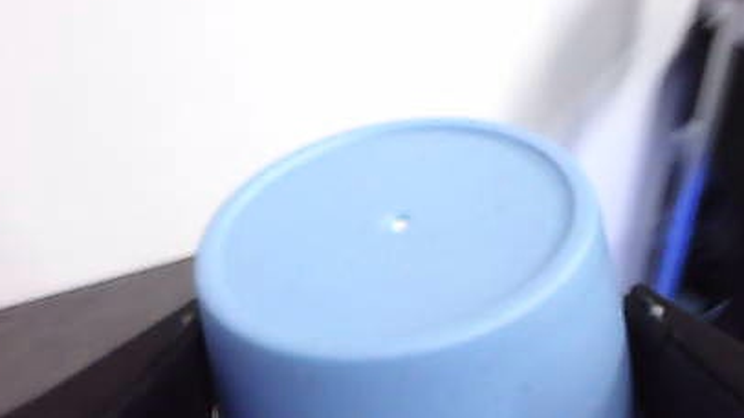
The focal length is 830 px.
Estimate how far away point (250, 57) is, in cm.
77.9
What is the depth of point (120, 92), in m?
0.703
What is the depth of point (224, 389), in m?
0.110
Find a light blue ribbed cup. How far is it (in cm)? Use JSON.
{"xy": [407, 297], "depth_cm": 9.9}
